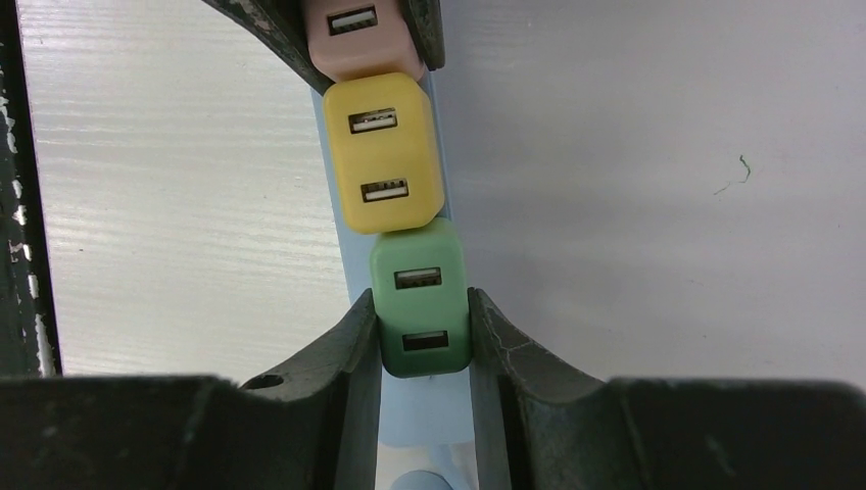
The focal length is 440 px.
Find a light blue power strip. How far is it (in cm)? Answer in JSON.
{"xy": [425, 415], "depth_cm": 16.3}
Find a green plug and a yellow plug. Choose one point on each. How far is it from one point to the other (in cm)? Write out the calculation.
Green plug: at (416, 255), depth ≈ 11.9 cm
Yellow plug: at (377, 111), depth ≈ 11.2 cm
Difference in the image plane ≈ 3.8 cm
Depth difference = 11.9 - 11.2 = 0.7 cm
Distance = √(difference in the image plane² + depth difference²) = √(3.8² + 0.7²) = 3.9 cm
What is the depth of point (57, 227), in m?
0.202
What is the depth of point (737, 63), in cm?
17.0
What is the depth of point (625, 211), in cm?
18.3
